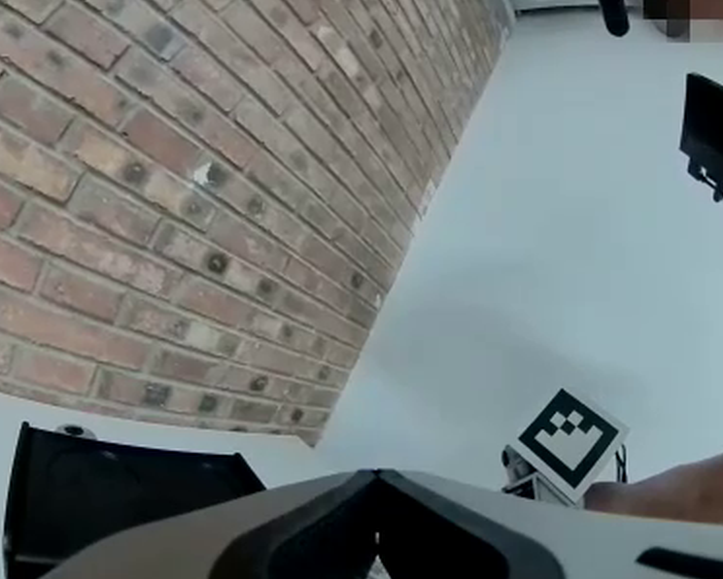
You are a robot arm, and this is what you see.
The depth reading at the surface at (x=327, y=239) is 61.4 centimeters.
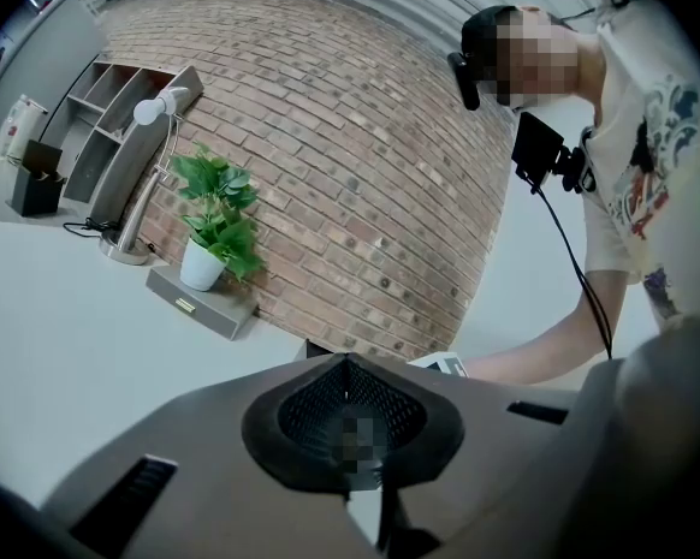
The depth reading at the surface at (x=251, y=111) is 42.4 centimeters.
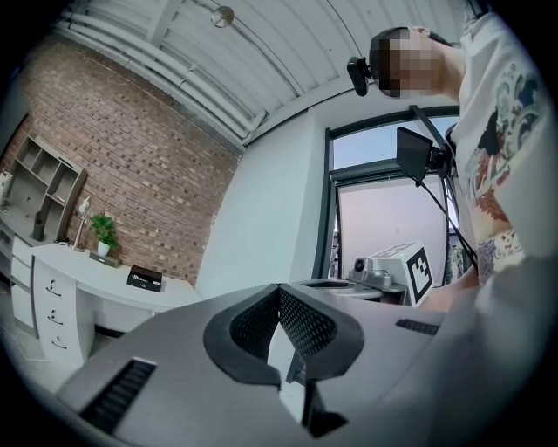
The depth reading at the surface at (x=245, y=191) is 125.3 centimeters.
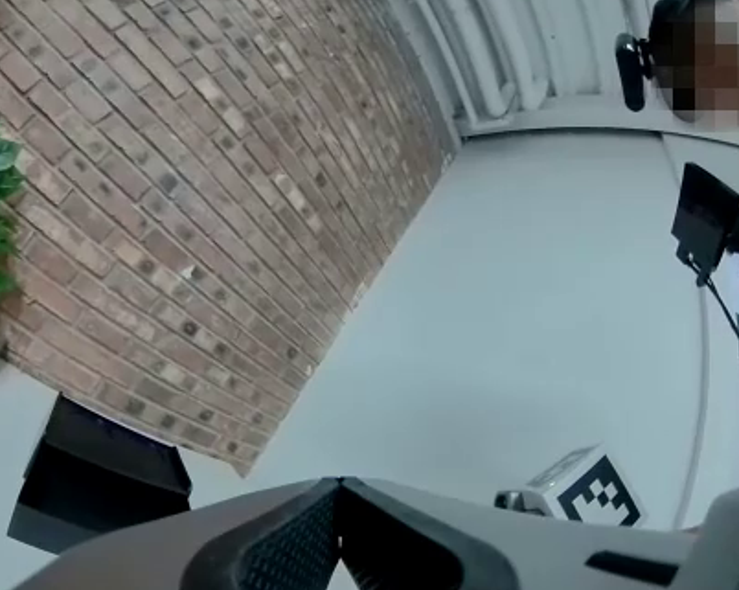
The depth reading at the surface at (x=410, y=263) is 108.5 centimeters.
